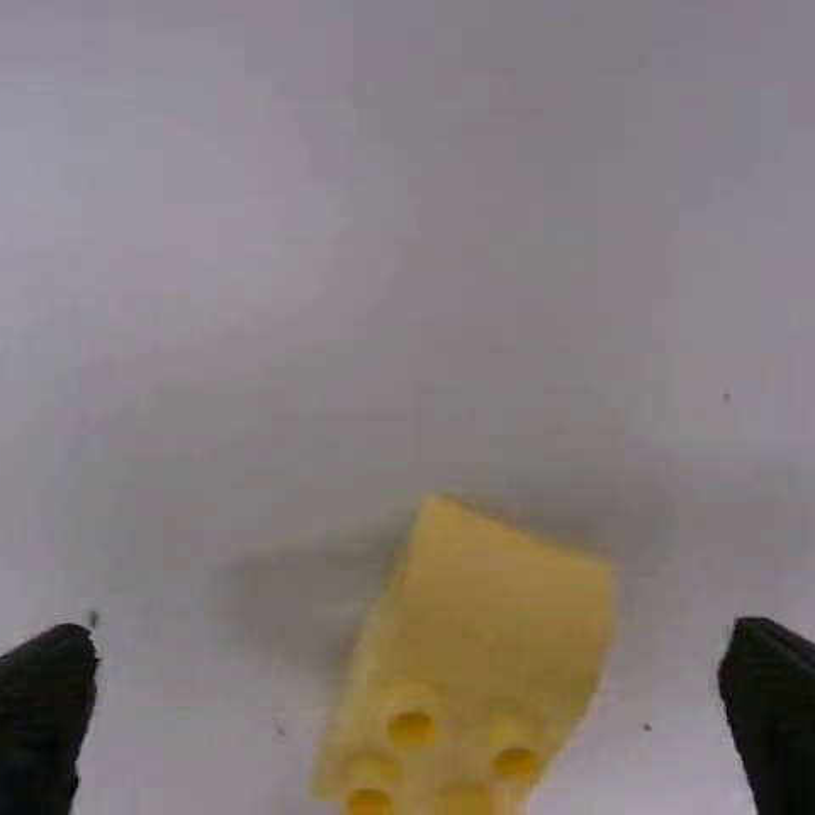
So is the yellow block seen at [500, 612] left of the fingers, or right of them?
right
